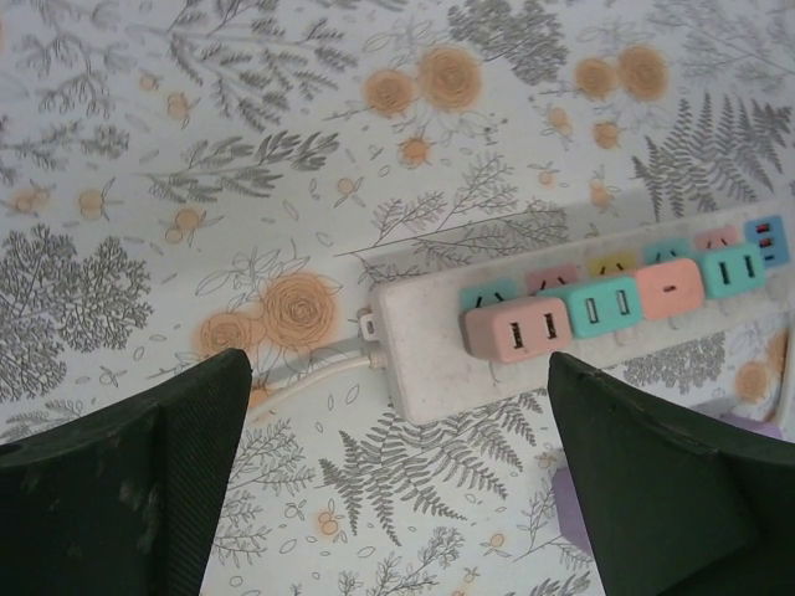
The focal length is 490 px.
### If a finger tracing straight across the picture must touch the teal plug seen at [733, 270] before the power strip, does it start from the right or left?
right

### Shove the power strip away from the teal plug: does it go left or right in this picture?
left

